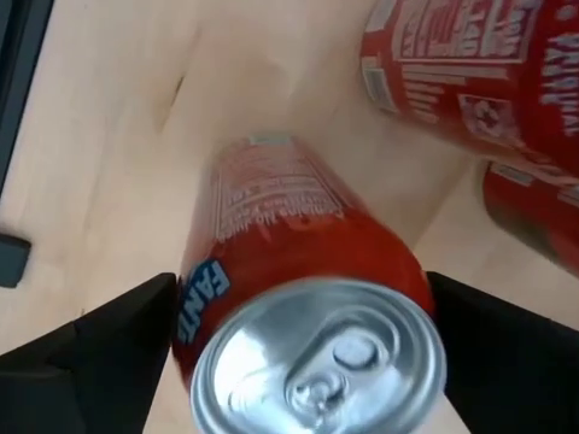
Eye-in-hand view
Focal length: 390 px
depth from camera for the upright orange-red can at (292, 315)
I need it in inches. 2.8
Tell me the distance from the camera to the spot at pixel (35, 283). I need it in inches. 7.4
In this picture, how far from the camera is the spot at pixel (186, 227)? I need it in inches. 7.4
Find the distance between the spot at pixel (357, 257) and the camera. I need it in inches. 2.9
is the spot at pixel (4, 223) behind the spot at pixel (101, 23) depth-wise Yes.
What's the camera's distance to the spot at pixel (193, 201)? I need it in inches. 7.3
